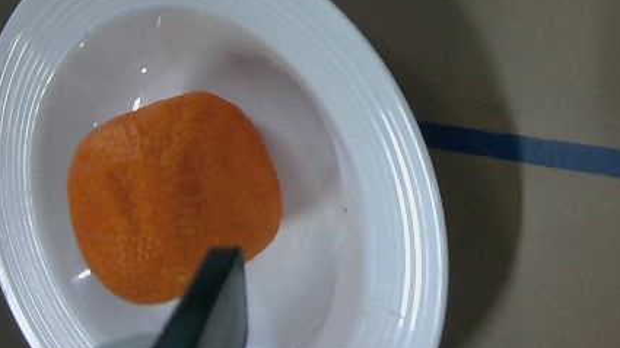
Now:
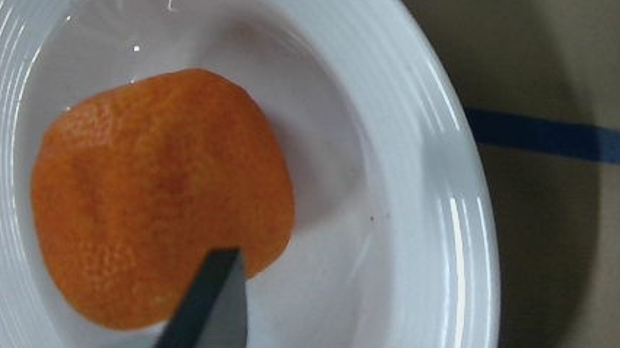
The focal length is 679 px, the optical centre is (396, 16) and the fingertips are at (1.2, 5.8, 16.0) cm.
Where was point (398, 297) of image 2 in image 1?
[370, 271]
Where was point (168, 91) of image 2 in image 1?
[182, 113]
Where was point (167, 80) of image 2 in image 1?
[179, 104]
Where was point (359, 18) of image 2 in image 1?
[335, 54]
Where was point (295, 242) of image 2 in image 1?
[283, 230]
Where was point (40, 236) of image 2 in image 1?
[78, 231]
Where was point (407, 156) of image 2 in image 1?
[376, 163]
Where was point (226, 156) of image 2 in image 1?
[230, 164]
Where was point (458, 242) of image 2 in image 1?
[416, 228]
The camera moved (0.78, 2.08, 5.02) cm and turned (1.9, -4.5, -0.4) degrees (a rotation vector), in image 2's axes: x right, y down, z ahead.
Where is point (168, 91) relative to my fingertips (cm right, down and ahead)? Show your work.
Same point in image 1: (182, 113)
Lens distortion: small
Corrected for the turn = (182, 113) rotated by (-1.9, 4.5, 0.4) degrees = (238, 132)
Parallax in x = 238 − 168 = 70 px
Pixels from centre = 238 − 396 = -158 px
Depth = (focal length × move right − pixels from centre × move ahead) / parallax = (679 × 0.78 − (-158) × 5.02) / 70 = (529.62 − (-793.16)) / 70 = 1322.78 / 70 = 18.9 cm
Right of the camera = (x − centre x) × depth / focal length = (168 − 396) × 18.9 / 679 = -6.3 cm
Down from the camera = (y − centre y) × depth / focal length = (91 − 16) × 18.9 / 679 = 2.1 cm
From the fingertips = (right, down, depth) − fingertips = (-6.3, 2.1, 18.9) − (1.2, 5.8, 16.0) = (-7.5, -3.7, 2.9) cm
Between the fingers? no
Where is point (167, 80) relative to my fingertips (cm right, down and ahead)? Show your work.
Same point in image 1: (179, 104)
Lens distortion: small
Corrected for the turn = (179, 104) rotated by (-1.9, 4.5, 0.4) degrees = (235, 124)
Parallax in x = 235 − 167 = 68 px
Pixels from centre = 235 − 396 = -161 px
Depth = (focal length × move right − pixels from centre × move ahead) / parallax = (679 × 0.78 − (-161) × 5.02) / 68 = (529.62 − (-808.22)) / 68 = 1337.84 / 68 = 19.7 cm
Right of the camera = (x − centre x) × depth / focal length = (167 − 396) × 19.7 / 679 = -6.6 cm
Down from the camera = (y − centre y) × depth / focal length = (80 − 16) × 19.7 / 679 = 1.9 cm
From the fingertips = (right, down, depth) − fingertips = (-6.6, 1.9, 19.7) − (1.2, 5.8, 16.0) = (-7.8, -3.9, 3.7) cm
Between the fingers? no
